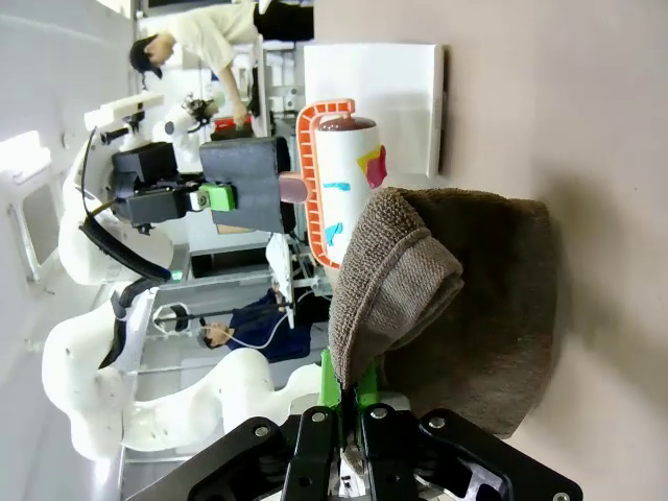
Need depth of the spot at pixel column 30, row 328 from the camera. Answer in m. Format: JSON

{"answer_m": 1.881}

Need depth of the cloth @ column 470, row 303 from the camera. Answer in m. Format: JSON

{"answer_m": 0.171}

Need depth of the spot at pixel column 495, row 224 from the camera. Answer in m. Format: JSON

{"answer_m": 0.168}

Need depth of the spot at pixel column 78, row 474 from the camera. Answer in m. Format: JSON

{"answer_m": 1.932}

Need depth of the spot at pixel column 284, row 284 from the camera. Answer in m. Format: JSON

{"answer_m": 2.206}

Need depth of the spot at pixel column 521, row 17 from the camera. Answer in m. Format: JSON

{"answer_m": 0.170}

